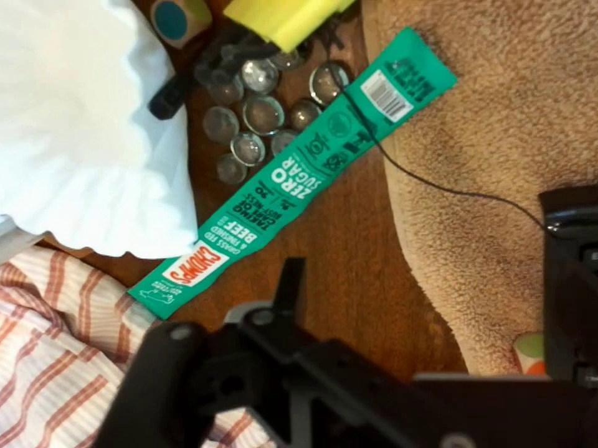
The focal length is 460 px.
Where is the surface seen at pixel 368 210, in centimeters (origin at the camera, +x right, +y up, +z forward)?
(3.8, 0.8, 24.3)

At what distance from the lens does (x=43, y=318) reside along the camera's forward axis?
345 millimetres

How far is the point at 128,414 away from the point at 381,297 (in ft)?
0.646

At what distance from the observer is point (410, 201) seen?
0.710 ft

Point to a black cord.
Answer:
[465,193]

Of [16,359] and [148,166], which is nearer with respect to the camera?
[148,166]

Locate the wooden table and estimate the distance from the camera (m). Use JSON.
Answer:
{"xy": [363, 273], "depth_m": 0.263}

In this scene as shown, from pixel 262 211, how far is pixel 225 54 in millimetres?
84

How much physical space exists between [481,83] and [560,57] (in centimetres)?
3.2

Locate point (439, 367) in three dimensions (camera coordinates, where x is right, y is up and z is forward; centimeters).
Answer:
(8.7, -8.9, 27.6)

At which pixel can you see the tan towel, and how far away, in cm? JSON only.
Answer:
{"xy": [499, 106], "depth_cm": 19.0}

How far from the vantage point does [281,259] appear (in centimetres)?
27.8

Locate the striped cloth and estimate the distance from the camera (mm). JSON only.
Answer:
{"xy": [20, 354], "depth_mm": 353}

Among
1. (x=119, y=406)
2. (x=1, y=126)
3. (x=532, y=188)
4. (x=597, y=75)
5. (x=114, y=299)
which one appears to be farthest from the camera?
(x=114, y=299)

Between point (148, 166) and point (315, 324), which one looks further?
point (315, 324)

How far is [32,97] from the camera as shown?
0.803 feet

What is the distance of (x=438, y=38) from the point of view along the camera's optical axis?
0.613 feet

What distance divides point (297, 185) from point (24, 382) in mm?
269

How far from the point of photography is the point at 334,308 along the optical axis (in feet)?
0.926

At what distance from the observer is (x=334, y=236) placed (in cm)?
25.8

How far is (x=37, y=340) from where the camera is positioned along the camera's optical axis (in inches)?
13.68
